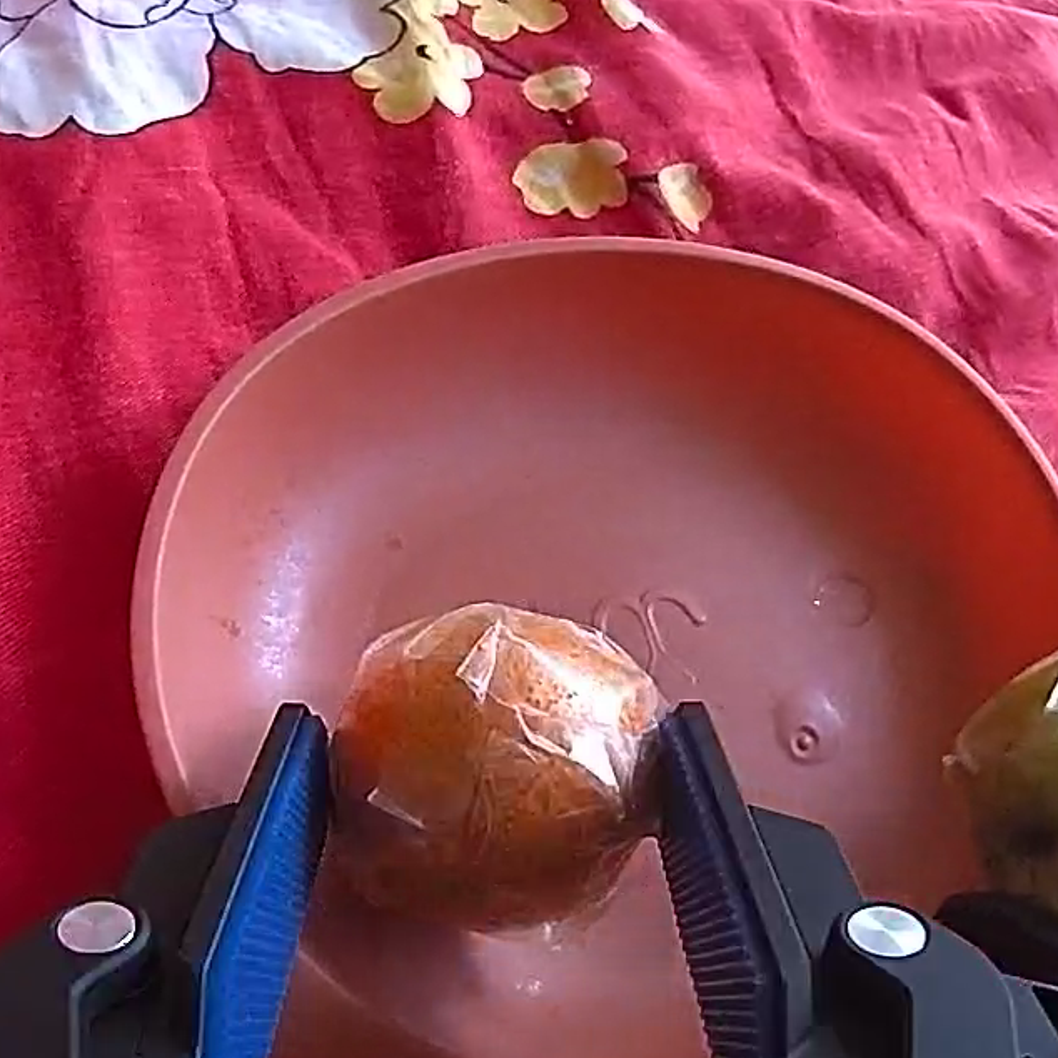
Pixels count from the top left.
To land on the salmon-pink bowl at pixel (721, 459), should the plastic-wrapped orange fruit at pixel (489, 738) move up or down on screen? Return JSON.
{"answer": "up"}

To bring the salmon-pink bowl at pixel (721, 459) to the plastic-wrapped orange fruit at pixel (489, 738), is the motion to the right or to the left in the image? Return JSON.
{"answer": "left"}

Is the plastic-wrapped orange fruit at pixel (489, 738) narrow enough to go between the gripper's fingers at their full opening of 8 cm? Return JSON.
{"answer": true}

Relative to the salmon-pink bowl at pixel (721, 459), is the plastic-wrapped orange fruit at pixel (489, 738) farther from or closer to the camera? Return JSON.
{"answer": "closer"}

